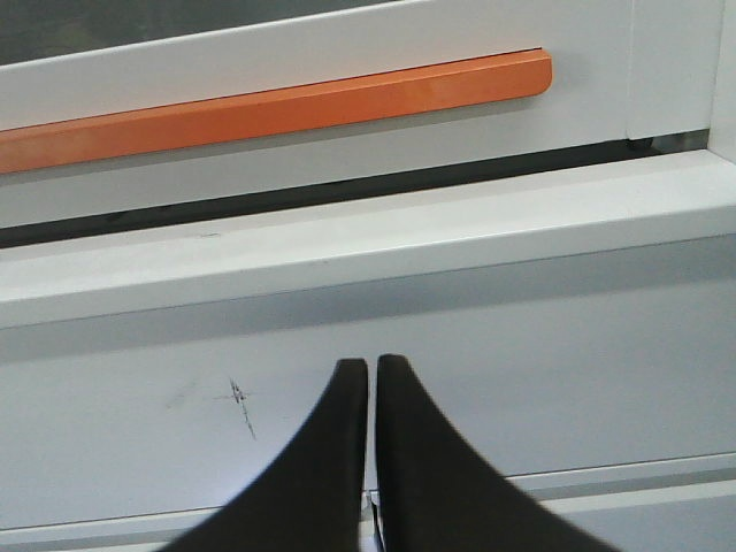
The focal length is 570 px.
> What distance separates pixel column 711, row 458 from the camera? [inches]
Around 13.7 inches.
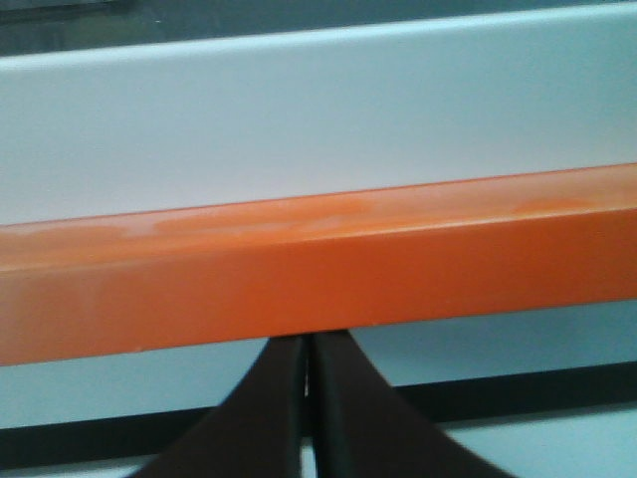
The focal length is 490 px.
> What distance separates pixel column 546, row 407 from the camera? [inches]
Around 6.0 inches.
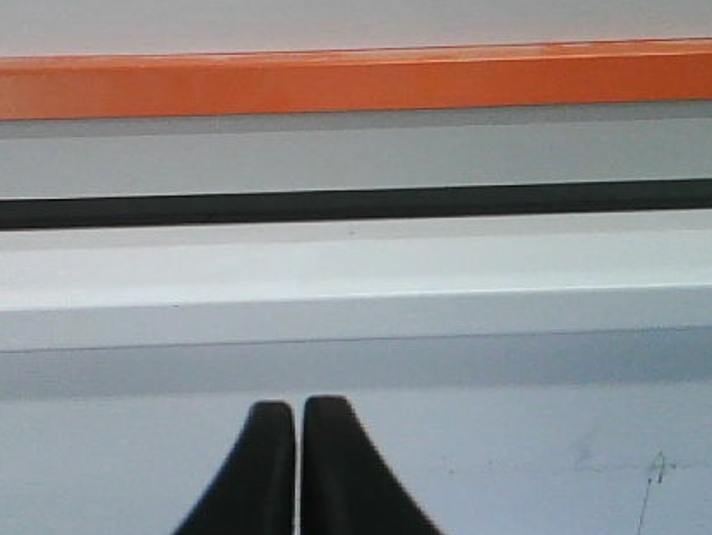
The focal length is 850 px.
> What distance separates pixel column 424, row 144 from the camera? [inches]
Around 14.4 inches.
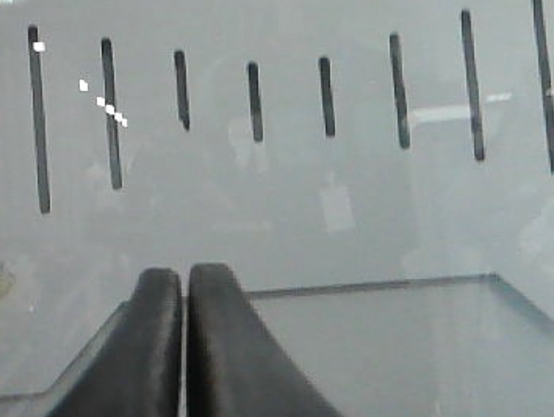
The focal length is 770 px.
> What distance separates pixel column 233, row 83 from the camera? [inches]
Around 41.0 inches.
